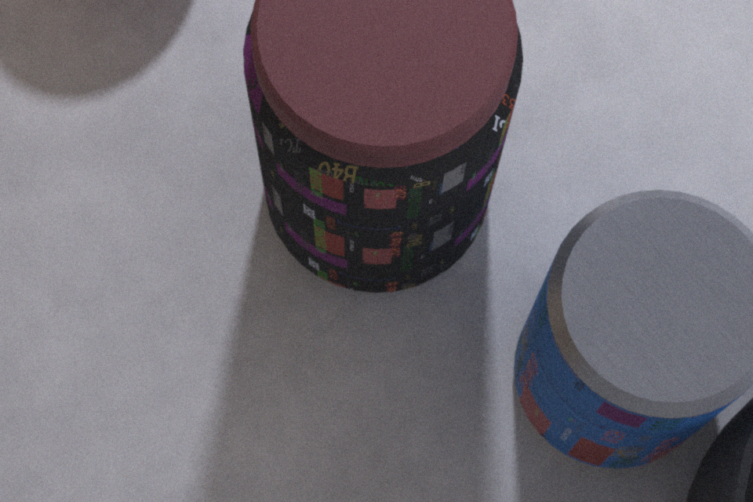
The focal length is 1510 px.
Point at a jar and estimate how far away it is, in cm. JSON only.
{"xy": [380, 129], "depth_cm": 44.3}
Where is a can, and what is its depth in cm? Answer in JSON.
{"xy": [639, 329], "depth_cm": 46.6}
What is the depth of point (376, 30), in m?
0.452
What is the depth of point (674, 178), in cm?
59.8
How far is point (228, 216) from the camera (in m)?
0.590
